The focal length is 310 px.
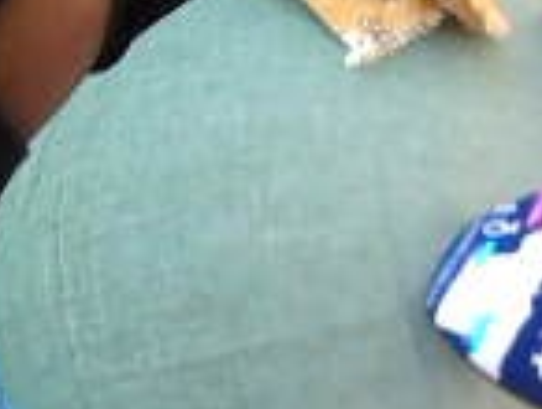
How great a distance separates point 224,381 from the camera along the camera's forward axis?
0.141 metres

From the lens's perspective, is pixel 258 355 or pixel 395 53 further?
pixel 395 53

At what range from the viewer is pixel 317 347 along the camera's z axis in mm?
143

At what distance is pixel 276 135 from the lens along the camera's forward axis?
0.174 metres

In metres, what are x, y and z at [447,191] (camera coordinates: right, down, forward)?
(0.104, -0.010, 0.162)

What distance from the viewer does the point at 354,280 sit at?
15.0 centimetres

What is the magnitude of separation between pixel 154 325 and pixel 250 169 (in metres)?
0.096

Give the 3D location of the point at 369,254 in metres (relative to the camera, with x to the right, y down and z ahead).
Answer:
(0.051, 0.027, 0.154)

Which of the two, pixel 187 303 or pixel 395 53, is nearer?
pixel 187 303

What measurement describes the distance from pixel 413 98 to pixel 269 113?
0.094 m

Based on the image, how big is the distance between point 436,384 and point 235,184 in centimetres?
15.7

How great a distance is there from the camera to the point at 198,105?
181 millimetres

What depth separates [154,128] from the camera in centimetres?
17.8

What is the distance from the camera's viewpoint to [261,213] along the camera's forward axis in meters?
0.161

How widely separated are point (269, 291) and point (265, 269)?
0.037 ft

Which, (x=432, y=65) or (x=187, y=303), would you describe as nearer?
(x=187, y=303)

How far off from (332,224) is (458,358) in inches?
4.24

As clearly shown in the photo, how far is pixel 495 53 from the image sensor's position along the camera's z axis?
195 mm

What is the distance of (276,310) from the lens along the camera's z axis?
148 mm

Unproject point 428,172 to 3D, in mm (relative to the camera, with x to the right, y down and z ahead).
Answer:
(93, -21, 165)

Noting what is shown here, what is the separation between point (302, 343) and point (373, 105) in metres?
0.144
